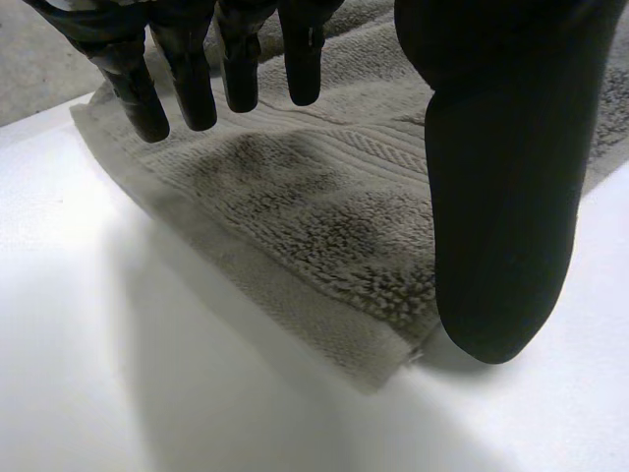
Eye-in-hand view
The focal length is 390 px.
Which object has the greater depth, the point at [50, 53] or the point at [542, 406]?
1. the point at [542, 406]
2. the point at [50, 53]
2
Which object has the greater depth, the point at [566, 414] or the point at [76, 92]?
1. the point at [76, 92]
2. the point at [566, 414]
1
how far away is the point at [48, 115] from the camera in this shot
1. 0.27 m
2. 0.48 m
2
camera to the point at [64, 112] distance pls
1. 0.48 m
2. 0.06 m
3. 0.12 m
4. 0.24 m
1
Depth estimate for the point at [25, 121], please.
1. 0.33 m
2. 0.48 m
2
Between the point at [64, 112] and the point at [566, 414], how far is it?
1. 1.20 m
2. 0.27 m
3. 2.54 m
4. 0.57 m
4
Tell me the distance between the point at [50, 53] and the point at [76, 92].
1. 0.08 m
2. 0.05 m
3. 0.13 m
2
Straight-line distance, the point at [48, 115] to the point at [542, 406]?
1. 1.23 m
2. 0.28 m
3. 0.58 m
3
